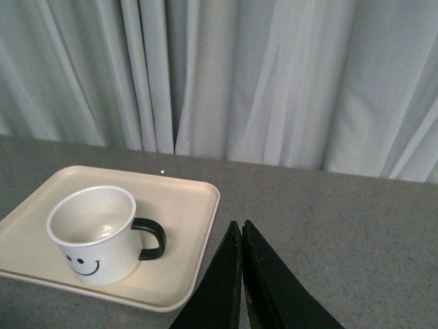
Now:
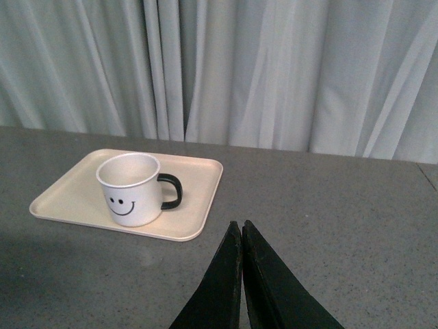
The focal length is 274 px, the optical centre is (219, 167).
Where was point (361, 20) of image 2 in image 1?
[407, 9]
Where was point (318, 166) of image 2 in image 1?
[336, 190]
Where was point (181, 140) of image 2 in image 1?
[170, 152]
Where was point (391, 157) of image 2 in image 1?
[423, 180]
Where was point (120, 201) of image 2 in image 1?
[80, 261]
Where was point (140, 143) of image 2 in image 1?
[121, 156]
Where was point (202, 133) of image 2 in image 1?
[195, 145]
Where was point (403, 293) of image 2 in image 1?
out of view
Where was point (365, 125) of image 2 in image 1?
[396, 142]
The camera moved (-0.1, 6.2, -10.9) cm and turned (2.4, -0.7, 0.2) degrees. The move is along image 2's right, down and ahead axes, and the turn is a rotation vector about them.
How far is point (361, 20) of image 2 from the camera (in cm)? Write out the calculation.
Same point in image 1: (407, 9)
Lens distortion: small
Corrected for the turn = (407, 9) rotated by (-2.4, 0.7, -0.2) degrees = (407, 22)
Parallax in x = 407 - 361 = 46 px
Pixels from centre = 407 - 219 = 188 px
Depth = (focal length · move right - pixels from centre · move ahead) / parallax = (274 · (-0.1) - 188 · (-10.9)) / 46 = (-27.4 - (-2049.2)) / 46 = 2021.8 / 46 = 44.0 cm
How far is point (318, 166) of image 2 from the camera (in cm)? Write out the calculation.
Same point in image 1: (336, 190)
Lens distortion: small
Corrected for the turn = (336, 190) rotated by (-2.4, 0.7, -0.2) degrees = (341, 201)
Parallax in y = 201 - 166 = 35 px
Pixels from centre = 201 - 167 = 34 px
Depth = (focal length · move down - pixels from centre · move ahead) / parallax = (274 · 6.2 - 34 · (-10.9)) / 35 = (1698.8 - (-370.6)) / 35 = 2069.4 / 35 = 59.1 cm
